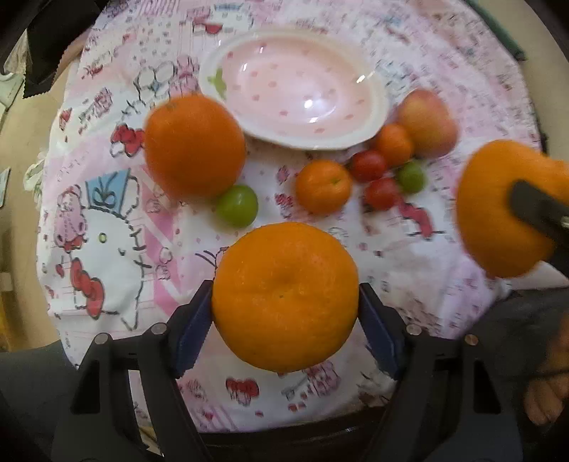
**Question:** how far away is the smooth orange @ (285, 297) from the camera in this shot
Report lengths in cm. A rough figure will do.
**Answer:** Approximately 10 cm.

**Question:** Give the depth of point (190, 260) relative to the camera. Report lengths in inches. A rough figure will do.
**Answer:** Approximately 6 in.

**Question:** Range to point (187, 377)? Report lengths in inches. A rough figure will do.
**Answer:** Approximately 6 in.

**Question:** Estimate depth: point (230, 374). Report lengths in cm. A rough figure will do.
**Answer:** Approximately 15 cm.

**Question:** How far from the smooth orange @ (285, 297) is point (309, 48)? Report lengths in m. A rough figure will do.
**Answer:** Approximately 0.30 m.

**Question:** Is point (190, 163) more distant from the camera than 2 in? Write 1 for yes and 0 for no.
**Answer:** 1

